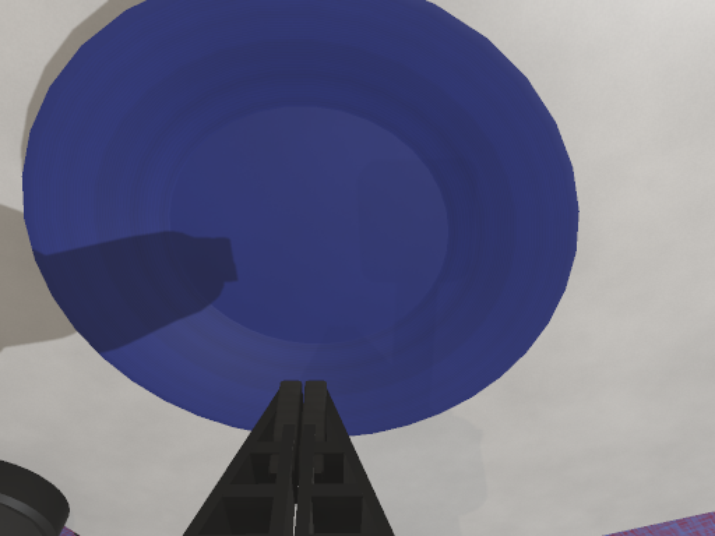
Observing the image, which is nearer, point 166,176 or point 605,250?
point 166,176

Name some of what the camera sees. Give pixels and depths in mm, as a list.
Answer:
- plate (300,205): 185 mm

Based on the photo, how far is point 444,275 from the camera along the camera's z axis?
0.202m

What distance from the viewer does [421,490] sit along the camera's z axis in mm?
302

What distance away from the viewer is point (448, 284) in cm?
20.3

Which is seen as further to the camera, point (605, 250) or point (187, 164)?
point (605, 250)

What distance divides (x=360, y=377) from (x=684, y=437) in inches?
7.35

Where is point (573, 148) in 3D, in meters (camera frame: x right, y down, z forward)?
(0.076, -0.042, 0.176)

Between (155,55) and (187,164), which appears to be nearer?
(155,55)

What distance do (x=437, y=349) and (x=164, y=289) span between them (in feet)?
0.383

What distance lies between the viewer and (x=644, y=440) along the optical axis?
273 mm

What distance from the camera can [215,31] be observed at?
0.137 m

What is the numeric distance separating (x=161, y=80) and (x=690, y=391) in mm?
273

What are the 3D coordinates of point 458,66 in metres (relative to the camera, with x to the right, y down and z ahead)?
(0.028, -0.057, 0.141)

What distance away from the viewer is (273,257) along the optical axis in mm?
198

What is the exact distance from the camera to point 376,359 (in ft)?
0.736

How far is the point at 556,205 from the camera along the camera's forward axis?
0.537ft

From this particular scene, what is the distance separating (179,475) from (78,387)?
0.274ft
